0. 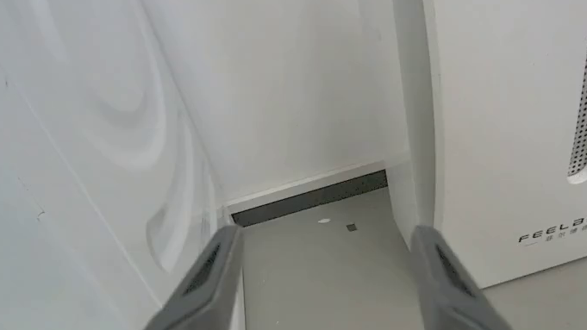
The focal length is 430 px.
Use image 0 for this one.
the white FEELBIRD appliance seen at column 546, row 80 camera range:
428 millimeters
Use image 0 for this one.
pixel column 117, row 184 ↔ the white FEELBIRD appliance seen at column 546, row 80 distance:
425 millimeters
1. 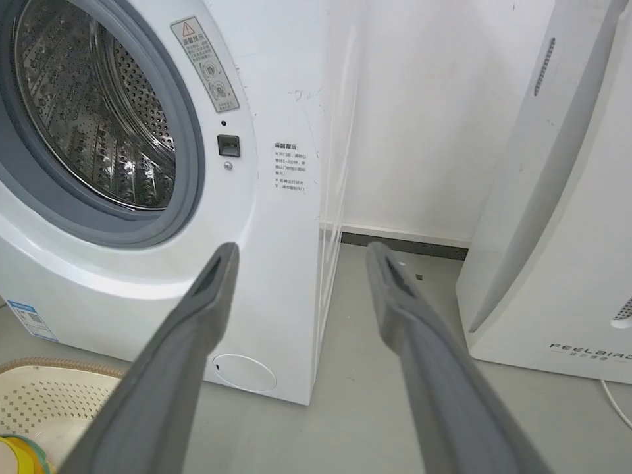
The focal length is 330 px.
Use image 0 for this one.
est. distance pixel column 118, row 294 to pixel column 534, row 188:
472 millimeters
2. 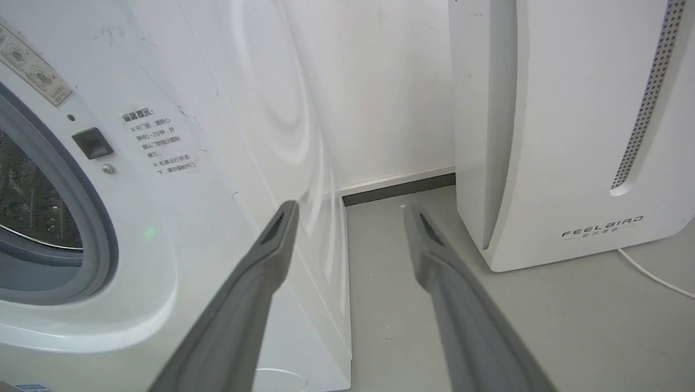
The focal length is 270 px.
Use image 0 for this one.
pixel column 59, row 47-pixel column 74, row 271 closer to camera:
pixel column 74, row 271
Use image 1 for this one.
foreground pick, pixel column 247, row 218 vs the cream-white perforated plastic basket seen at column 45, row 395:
pixel column 247, row 218
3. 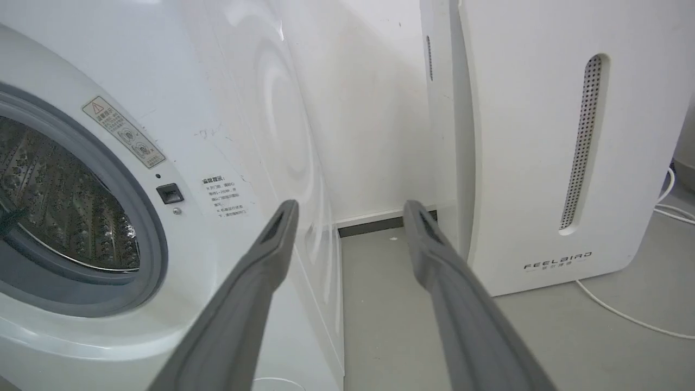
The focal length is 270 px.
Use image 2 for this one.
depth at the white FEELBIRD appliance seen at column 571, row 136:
349 millimeters
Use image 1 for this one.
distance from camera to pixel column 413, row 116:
756 millimeters
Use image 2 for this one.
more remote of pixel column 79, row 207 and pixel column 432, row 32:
pixel column 432, row 32
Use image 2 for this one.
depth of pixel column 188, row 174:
194 millimeters
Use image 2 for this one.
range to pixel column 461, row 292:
72 millimeters
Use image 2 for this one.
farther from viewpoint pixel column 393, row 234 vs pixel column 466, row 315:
pixel column 393, row 234
